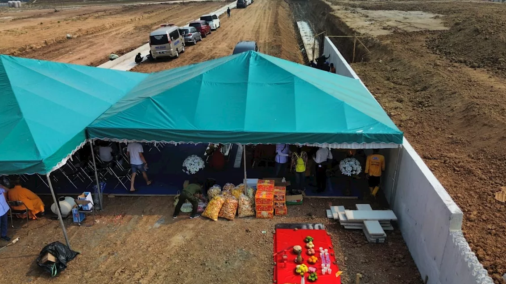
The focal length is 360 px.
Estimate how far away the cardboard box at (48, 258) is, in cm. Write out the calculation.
Opposite edges: (40, 259), (56, 259)
True span ≈ 31.9 cm
Apparent span = 56 − 40 = 16 px
Distance from the camera = focal length × true span ÷ apparent span = 360 × 31.9 ÷ 16 = 717.8 cm
